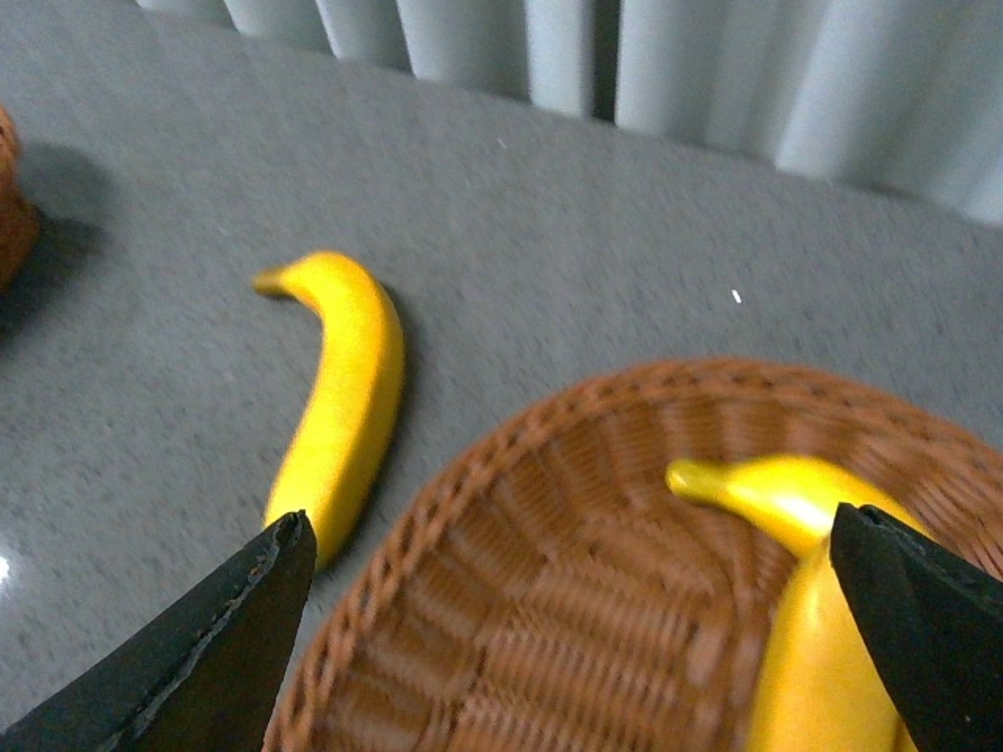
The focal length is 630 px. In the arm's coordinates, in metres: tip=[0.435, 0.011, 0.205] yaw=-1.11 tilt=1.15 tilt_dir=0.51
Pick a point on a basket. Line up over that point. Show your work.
Basket: pixel (552, 603)
Spot straight below the gripper: (562, 702)
Gap right in the image: about -0.003 m
Gap up in the image: about 0.037 m
Image right, in the arm's axes = (cos(yaw), sin(yaw)) = (cos(-1.11), sin(-1.11)) = (0.445, -0.896)
Image up, in the arm's axes = (-sin(yaw), cos(yaw)) = (0.896, 0.445)
Move = gap right * image right + gap up * image up = -0.003 * (0.445, -0.896) + 0.037 * (0.896, 0.445) = (0.032, 0.019) m
Goal = tip + move = (0.435, 0.011) + (0.032, 0.019) = (0.467, 0.030) m
Length of the move = sqrt(0.032^2 + 0.019^2) = 0.037 m
Lined up before the move (within 0.02 m)? 0.037 >= 0.02, so no
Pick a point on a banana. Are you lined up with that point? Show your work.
Banana: pixel (329, 469)
Spot straight below the gripper: (562, 702)
Gap right in the image: about -0.099 m
Gap up in the image: about 0.089 m
Image right, in the arm's axes = (cos(yaw), sin(yaw)) = (cos(-1.11), sin(-1.11)) = (0.445, -0.896)
Image up, in the arm's axes = (-sin(yaw), cos(yaw)) = (0.896, 0.445)
Move = gap right * image right + gap up * image up = -0.099 * (0.445, -0.896) + 0.089 * (0.896, 0.445) = (0.036, 0.128) m
Goal = tip + move = (0.435, 0.011) + (0.036, 0.128) = (0.471, 0.139) m
Length of the move = sqrt(0.036^2 + 0.128^2) = 0.133 m
Lined up (within 0.02 m)? 0.133 >= 0.02, so no
